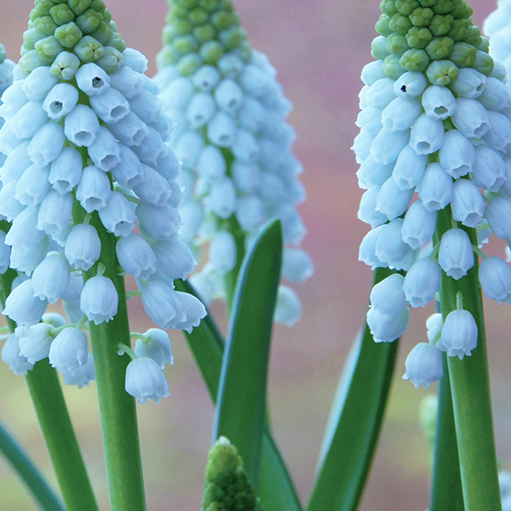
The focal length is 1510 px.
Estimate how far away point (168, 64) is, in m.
0.230
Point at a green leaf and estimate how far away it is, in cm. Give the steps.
Location: (250, 350)
Edge pixels: (248, 475), (264, 228)
Size in pixels = sqrt((264 - 248)^2 + (475 - 228)^2) = 248 px
Actual size ≈ 3.1 cm
Depth = focal length * actual size / size in pixels = 1510 * 3.1 / 248 = 18.9 cm
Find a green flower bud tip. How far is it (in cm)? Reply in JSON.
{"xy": [424, 11], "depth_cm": 16.7}
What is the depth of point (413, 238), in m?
0.169
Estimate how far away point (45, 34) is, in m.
0.169
